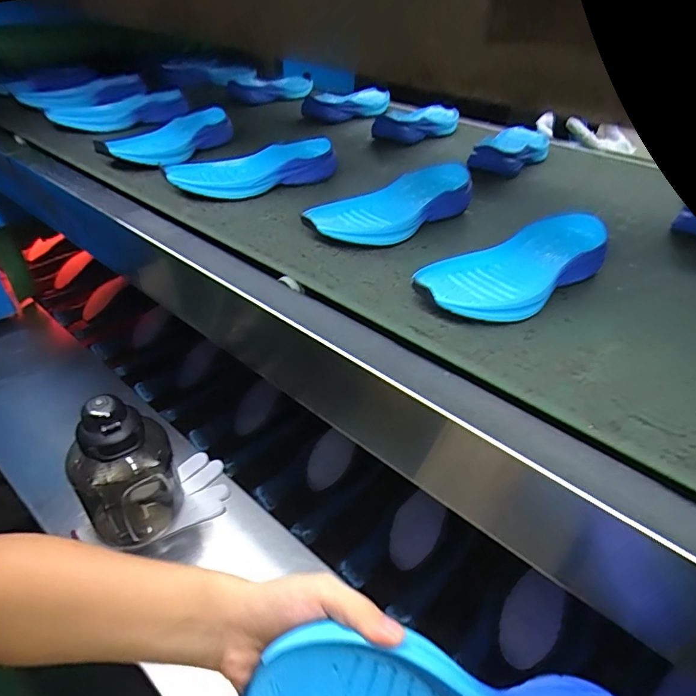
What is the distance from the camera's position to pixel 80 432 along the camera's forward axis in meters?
0.567

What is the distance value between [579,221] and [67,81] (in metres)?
0.858

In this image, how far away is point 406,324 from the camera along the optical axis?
42.2 cm

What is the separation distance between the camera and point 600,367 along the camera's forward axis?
38.5 centimetres

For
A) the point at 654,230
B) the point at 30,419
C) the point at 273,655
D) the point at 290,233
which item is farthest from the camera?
the point at 30,419

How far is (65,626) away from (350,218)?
46.3 cm

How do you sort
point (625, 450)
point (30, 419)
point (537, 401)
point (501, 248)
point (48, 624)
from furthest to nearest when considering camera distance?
point (30, 419) > point (501, 248) > point (537, 401) > point (625, 450) > point (48, 624)

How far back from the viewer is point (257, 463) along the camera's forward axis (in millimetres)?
862

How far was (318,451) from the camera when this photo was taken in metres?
0.845

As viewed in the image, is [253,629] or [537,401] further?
[537,401]

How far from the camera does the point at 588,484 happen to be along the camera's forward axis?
283mm

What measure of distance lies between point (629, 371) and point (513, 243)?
18.8cm

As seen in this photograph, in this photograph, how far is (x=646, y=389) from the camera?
0.362m

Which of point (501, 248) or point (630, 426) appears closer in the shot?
point (630, 426)

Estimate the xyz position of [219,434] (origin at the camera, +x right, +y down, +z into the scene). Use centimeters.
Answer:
(-25.3, 17.0, 91.3)

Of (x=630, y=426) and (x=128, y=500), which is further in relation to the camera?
(x=128, y=500)

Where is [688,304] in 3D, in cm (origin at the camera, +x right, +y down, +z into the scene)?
(35.4, -4.5, 47.8)

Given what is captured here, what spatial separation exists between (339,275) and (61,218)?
0.473 m

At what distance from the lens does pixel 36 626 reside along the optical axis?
27.7cm

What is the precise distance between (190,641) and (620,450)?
30.2 cm

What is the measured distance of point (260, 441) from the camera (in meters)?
0.893

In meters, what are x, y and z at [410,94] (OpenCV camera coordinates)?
(0.158, -0.636, 1.160)

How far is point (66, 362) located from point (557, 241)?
967 millimetres
